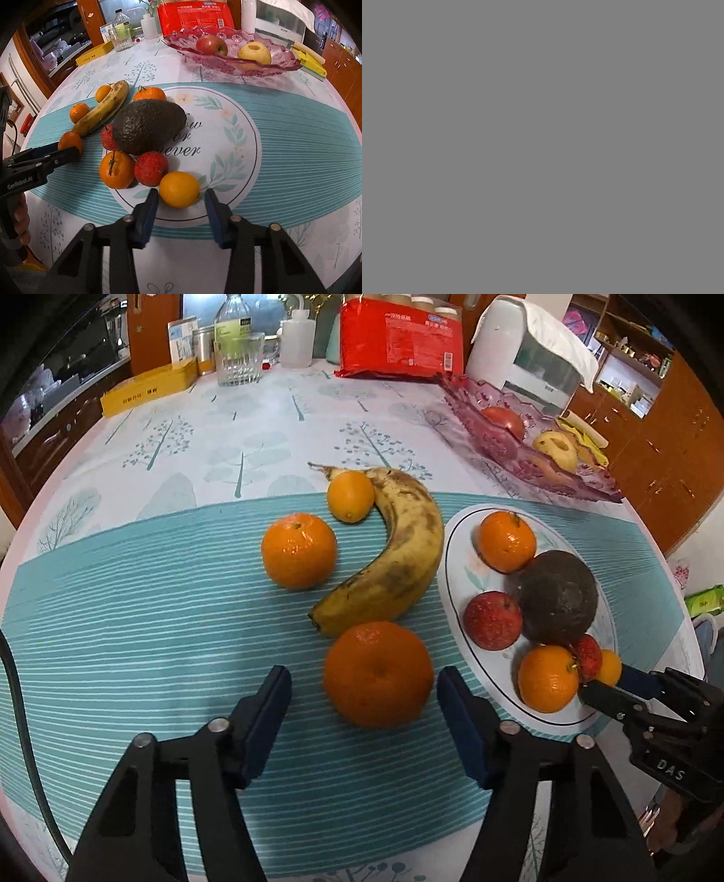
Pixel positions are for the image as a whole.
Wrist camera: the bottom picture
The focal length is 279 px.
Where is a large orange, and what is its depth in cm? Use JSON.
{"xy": [378, 674], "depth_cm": 9.9}
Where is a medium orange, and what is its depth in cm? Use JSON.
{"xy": [299, 549], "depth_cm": 12.7}
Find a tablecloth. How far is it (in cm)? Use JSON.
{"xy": [150, 656], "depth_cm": 11.7}
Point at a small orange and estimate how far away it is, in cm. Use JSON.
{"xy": [351, 495], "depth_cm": 16.3}
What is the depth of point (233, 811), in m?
0.044
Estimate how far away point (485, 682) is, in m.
0.142
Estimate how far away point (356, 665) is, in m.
0.101
